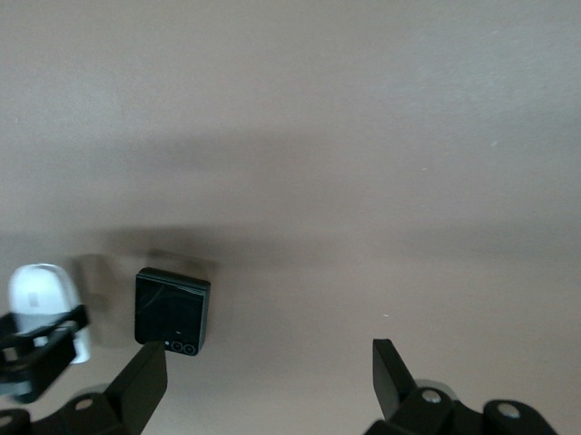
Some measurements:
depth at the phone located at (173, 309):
34.8 cm
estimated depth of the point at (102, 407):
10.2 cm
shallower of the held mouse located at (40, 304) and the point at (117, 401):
the point at (117, 401)
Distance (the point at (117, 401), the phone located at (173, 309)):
24.6 cm
